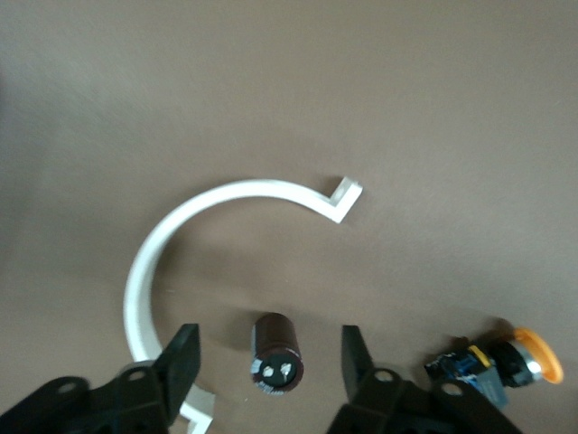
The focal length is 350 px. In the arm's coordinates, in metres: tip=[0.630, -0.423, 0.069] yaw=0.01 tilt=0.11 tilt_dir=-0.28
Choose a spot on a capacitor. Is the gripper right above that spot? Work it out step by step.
Capacitor: at (276, 353)
Where the gripper would land: (265, 301)
Gap right in the image ≈ 0.005 m
Gap up in the image ≈ -0.014 m
Image right, in the arm's axes = (cos(yaw), sin(yaw)) = (cos(0.01), sin(0.01)) = (1.000, 0.010)
Image up, in the arm's axes = (-sin(yaw), cos(yaw)) = (-0.010, 1.000)
Move = gap right × image right + gap up × image up = 0.005 × (1.000, 0.010) + (-0.014) × (-0.010, 1.000) = (0.005, -0.014) m
New position = tip + move = (0.630, -0.423) + (0.005, -0.014) = (0.635, -0.437) m
Distance to move = √(0.005² + (-0.014)²) = 0.015 m
Lined up (within 0.02 m)? 0.015 < 0.02, so yes
